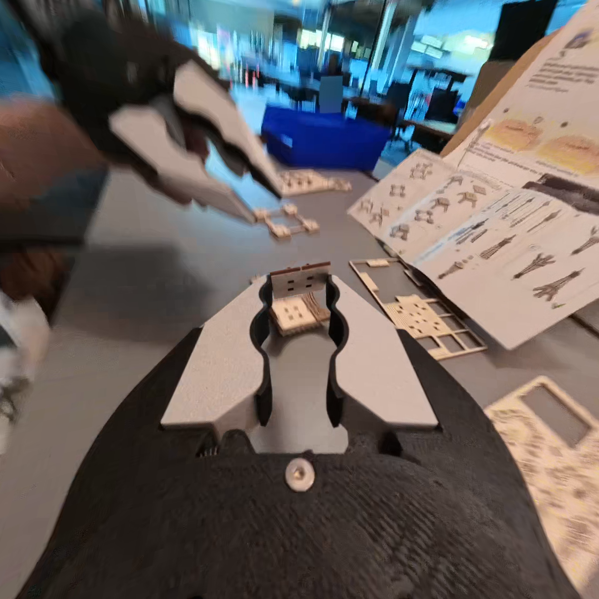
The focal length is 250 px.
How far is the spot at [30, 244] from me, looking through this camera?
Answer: Roughly 1.1 feet.
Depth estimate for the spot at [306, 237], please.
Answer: Roughly 1.3 feet.
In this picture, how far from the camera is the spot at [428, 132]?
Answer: Roughly 6.8 feet.
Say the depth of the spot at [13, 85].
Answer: Roughly 10.9 feet.
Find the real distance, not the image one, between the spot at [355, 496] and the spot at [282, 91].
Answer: Roughly 18.7 feet.
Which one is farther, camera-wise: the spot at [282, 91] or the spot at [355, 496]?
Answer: The spot at [282, 91].
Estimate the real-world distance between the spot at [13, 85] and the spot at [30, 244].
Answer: Roughly 17.4 feet.
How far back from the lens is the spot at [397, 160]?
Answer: Roughly 13.8 feet.
